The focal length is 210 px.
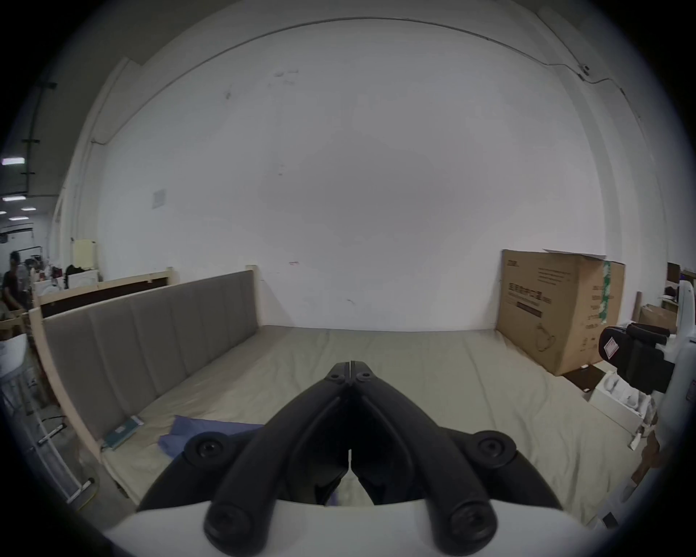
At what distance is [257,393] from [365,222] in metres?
0.954

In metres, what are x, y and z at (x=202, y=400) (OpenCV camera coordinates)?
(-0.478, 0.398, 0.487)

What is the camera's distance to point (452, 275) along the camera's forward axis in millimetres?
1086

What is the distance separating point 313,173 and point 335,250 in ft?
1.557

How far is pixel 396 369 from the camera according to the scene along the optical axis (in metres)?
0.749

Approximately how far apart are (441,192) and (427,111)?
559mm

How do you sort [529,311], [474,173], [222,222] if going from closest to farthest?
[529,311]
[474,173]
[222,222]

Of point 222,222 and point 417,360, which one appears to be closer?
point 417,360

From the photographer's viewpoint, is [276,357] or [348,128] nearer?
[276,357]

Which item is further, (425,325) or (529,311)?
(425,325)

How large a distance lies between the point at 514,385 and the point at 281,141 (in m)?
1.711

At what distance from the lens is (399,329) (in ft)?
3.804

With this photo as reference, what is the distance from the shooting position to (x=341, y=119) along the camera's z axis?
1.010 meters

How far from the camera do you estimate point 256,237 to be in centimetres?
118.1

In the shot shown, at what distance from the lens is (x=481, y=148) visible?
3.050ft

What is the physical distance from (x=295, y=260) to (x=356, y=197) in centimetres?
50.4

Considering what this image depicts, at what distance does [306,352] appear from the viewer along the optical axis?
0.899m

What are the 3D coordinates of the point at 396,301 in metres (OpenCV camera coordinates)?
(0.274, 0.123, 1.142)

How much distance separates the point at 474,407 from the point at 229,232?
5.060 ft

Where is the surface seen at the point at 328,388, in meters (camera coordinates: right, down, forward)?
(-0.009, 0.048, 0.083)

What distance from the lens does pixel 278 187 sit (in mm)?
1118

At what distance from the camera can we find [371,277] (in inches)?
44.90

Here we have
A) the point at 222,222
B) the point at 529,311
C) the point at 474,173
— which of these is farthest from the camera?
the point at 222,222
